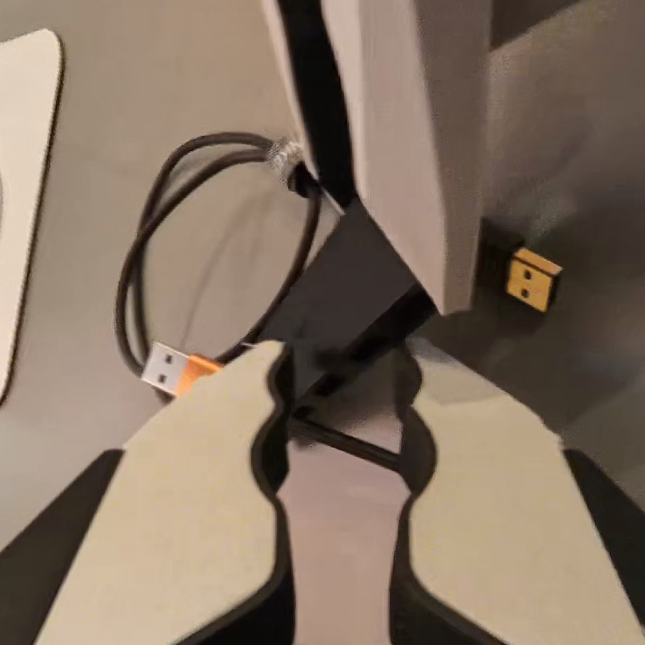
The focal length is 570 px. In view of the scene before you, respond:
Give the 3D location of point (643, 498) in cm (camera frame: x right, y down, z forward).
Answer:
(7.2, 4.0, 12.1)

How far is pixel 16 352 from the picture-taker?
0.34 metres

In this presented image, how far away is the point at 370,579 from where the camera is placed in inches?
6.41

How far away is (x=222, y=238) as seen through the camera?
23.4cm

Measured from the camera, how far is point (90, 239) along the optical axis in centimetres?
30.3

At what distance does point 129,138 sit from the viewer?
29.1cm

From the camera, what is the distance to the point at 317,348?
0.14 metres

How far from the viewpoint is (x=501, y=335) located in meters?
0.15

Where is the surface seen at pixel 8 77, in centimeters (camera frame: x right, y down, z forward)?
(-19.5, -14.7, 39.1)

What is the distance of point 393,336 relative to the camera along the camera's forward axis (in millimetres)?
125

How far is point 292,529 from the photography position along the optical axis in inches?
7.30
